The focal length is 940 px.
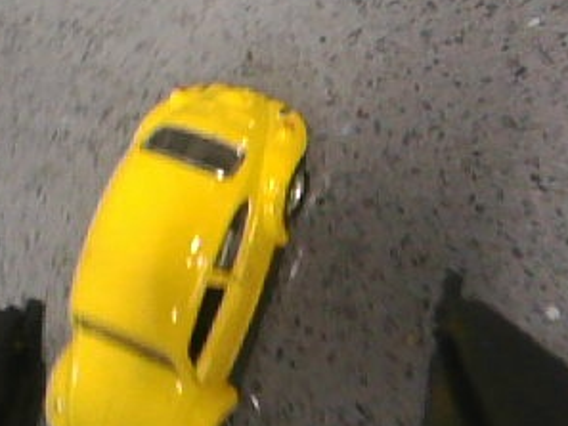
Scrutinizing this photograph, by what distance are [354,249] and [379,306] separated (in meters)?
0.02

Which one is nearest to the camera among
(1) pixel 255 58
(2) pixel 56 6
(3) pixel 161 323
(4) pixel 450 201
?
(3) pixel 161 323

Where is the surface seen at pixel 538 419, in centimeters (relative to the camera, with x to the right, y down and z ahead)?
(2.3, 1.8, 8.8)

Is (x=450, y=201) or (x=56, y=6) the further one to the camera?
(x=56, y=6)

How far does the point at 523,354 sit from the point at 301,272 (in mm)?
161

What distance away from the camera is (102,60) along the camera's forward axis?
0.28 metres

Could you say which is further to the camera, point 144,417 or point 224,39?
point 224,39

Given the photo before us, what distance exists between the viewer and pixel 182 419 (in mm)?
238

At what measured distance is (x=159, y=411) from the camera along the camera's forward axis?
0.24 meters

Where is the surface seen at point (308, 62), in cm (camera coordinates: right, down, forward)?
(0.7, -4.3, 26.4)

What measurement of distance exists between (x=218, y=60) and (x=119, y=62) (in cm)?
3.3

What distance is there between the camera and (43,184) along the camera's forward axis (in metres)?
0.29

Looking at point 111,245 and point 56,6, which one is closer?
point 111,245

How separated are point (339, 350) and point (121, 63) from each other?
0.355 ft

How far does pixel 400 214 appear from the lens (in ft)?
0.83

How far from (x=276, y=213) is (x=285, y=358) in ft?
0.14

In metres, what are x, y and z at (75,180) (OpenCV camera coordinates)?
(-0.064, -0.010, 0.284)

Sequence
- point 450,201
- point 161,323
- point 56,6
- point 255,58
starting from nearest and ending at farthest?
point 161,323 → point 450,201 → point 255,58 → point 56,6

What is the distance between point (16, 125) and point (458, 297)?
0.479 feet

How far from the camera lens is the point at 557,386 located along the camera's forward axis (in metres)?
0.09

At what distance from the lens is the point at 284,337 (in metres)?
0.26

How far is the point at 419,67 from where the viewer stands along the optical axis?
0.25 metres

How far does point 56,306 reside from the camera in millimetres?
282
